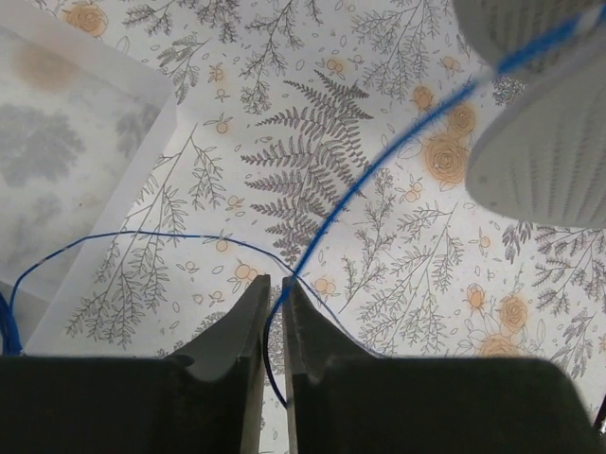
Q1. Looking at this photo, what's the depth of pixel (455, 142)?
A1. around 357 millimetres

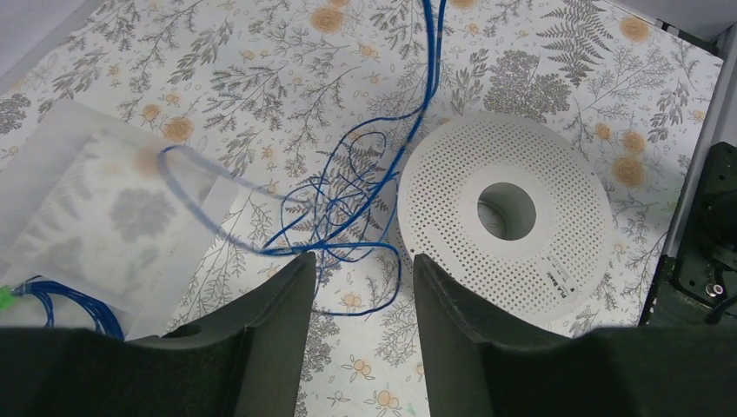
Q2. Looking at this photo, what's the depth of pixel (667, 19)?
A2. around 545 millimetres

